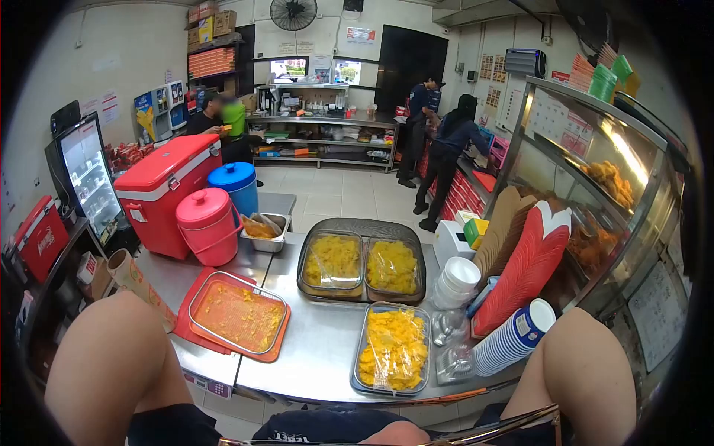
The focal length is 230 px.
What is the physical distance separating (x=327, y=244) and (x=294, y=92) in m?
3.189

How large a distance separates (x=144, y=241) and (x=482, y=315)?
1.304 metres

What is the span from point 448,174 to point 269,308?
180.1 centimetres

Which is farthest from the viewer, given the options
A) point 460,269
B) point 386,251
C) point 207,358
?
point 386,251

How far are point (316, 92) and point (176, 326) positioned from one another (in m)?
3.469

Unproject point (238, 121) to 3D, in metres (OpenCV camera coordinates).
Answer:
(-1.419, -1.341, 2.509)

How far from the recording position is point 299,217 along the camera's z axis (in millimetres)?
2364

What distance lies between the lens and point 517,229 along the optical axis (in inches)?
20.72

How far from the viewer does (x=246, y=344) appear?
1.873 ft

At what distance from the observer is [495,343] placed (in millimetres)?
496

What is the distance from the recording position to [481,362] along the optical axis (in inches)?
20.78

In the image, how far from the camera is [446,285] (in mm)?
685

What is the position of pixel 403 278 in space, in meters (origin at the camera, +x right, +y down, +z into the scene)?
(0.196, 0.190, 0.784)

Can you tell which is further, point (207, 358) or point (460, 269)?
point (460, 269)

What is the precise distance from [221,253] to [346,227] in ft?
1.770

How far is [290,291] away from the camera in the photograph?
0.790 metres

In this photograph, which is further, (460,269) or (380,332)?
(460,269)

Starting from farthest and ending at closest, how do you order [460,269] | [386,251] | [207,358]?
[386,251] → [460,269] → [207,358]

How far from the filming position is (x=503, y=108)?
1.857 m

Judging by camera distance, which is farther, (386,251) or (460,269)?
(386,251)

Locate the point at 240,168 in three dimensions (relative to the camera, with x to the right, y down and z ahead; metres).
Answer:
(-0.456, -0.241, 0.875)

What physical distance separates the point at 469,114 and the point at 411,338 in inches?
75.66

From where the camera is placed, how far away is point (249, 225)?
783 mm
